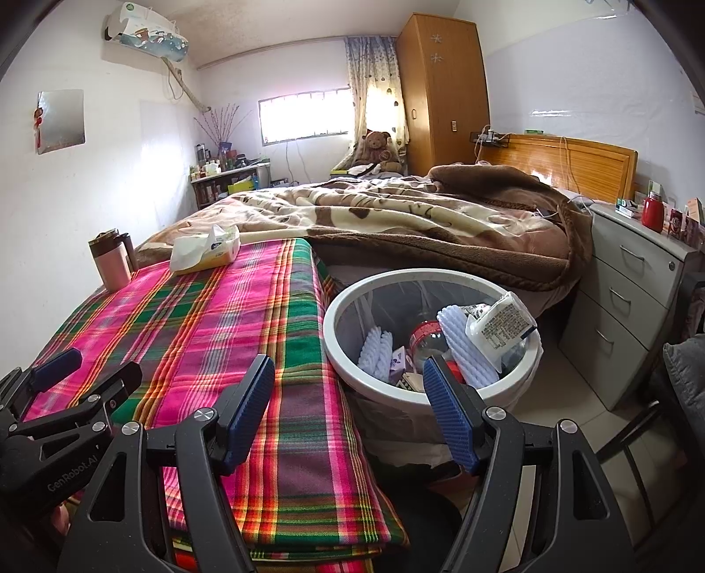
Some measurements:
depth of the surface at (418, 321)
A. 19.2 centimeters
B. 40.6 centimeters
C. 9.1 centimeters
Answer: B. 40.6 centimeters
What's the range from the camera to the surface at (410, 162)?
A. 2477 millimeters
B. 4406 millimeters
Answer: A. 2477 millimeters
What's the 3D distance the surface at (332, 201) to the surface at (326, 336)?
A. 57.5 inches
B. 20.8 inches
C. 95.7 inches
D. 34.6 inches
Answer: D. 34.6 inches
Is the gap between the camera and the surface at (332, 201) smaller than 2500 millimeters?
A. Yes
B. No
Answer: A. Yes
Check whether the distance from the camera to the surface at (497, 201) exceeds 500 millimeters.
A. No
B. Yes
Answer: B. Yes
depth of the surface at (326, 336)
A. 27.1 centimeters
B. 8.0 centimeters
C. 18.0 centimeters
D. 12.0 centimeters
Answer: A. 27.1 centimeters
